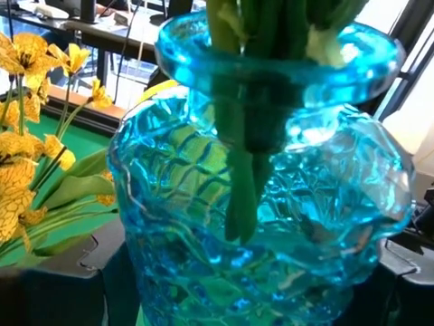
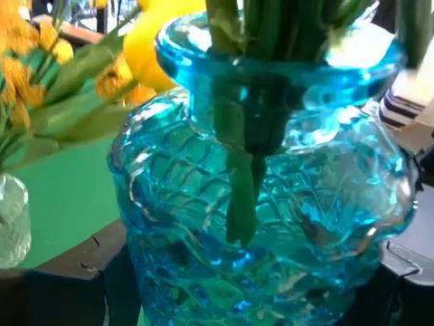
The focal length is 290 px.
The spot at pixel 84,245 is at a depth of 2.7 inches.
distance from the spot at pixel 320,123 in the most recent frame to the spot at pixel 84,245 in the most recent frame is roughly 2.4 inches
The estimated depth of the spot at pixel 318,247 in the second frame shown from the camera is 2.4 inches.
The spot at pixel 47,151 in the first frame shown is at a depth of 7.5 inches.
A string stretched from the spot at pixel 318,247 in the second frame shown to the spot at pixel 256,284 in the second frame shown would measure 0.6 inches.
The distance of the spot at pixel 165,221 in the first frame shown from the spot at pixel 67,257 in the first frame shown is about 1.0 inches.
